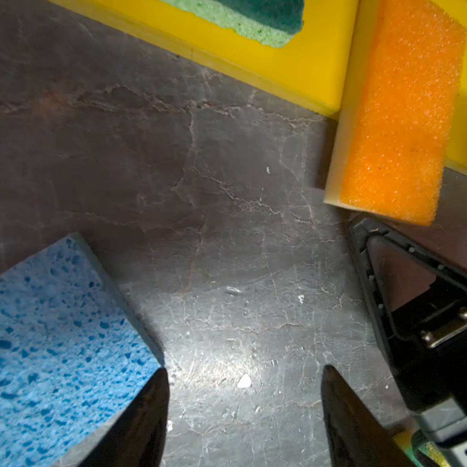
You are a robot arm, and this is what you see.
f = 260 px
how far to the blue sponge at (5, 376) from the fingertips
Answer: The gap is 0.10m.
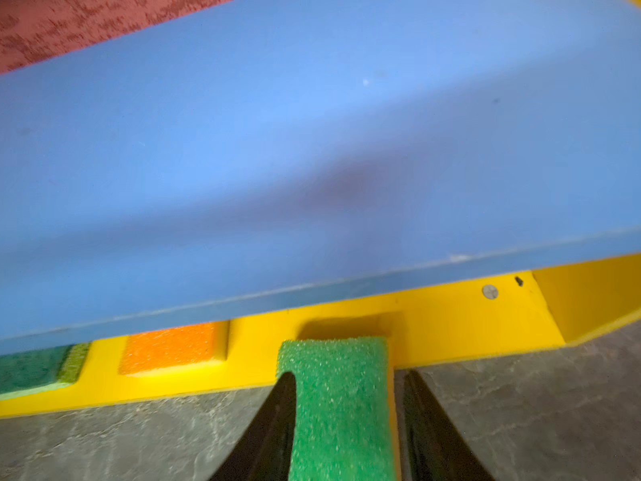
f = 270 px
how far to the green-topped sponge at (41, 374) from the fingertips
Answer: The gap is 0.25m.
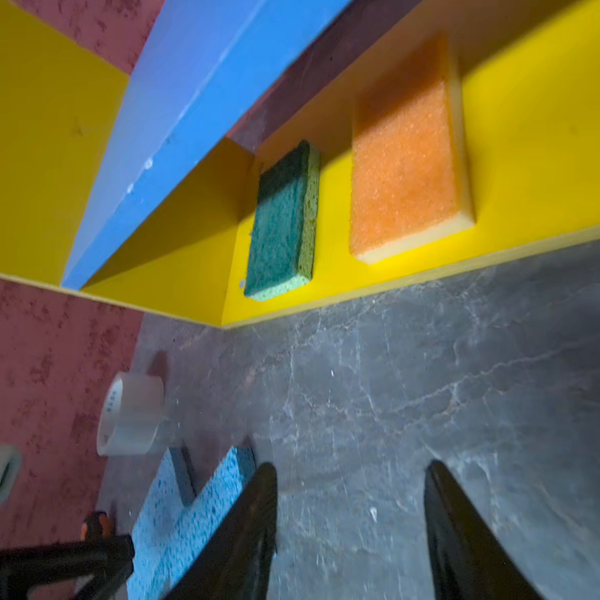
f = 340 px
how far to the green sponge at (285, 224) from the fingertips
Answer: The gap is 0.20m.
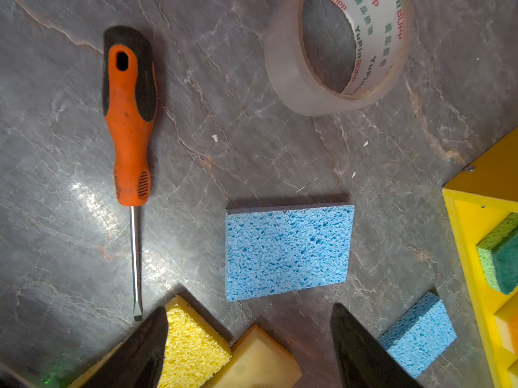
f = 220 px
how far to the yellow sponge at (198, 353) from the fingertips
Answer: The gap is 0.13m.
